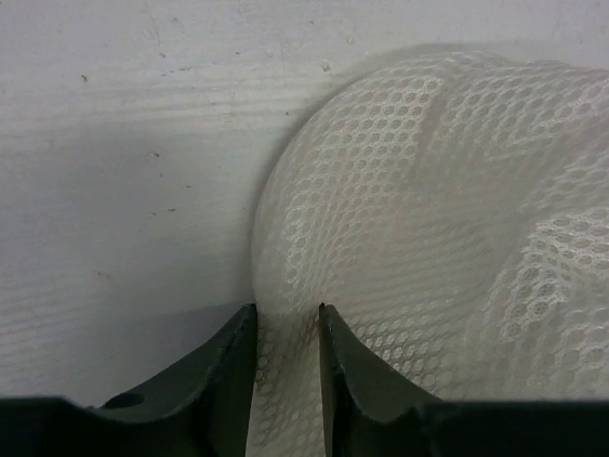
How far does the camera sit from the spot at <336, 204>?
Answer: 0.148 metres.
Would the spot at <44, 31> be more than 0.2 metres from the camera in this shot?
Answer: No.
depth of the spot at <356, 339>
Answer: 0.108 metres.
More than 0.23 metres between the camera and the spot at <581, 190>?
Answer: No.
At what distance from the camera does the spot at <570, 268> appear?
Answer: 0.148 metres.
